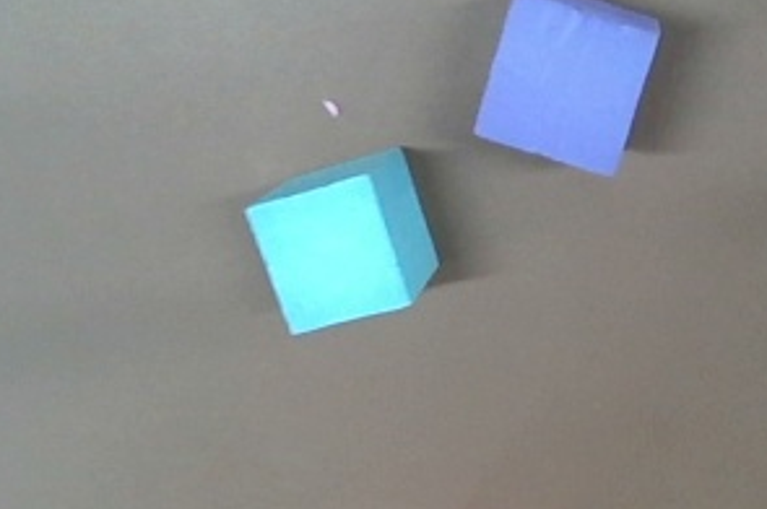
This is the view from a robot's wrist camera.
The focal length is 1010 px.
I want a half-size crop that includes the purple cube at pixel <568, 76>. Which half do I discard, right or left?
left

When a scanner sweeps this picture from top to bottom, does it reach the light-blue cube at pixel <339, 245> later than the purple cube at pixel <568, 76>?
yes

